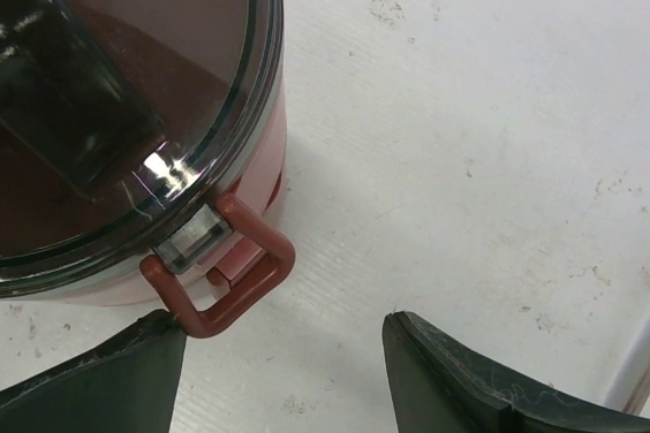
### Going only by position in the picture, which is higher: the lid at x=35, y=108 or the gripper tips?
The lid at x=35, y=108

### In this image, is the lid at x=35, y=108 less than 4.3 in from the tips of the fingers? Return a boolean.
True

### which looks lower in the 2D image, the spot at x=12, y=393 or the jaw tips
The spot at x=12, y=393

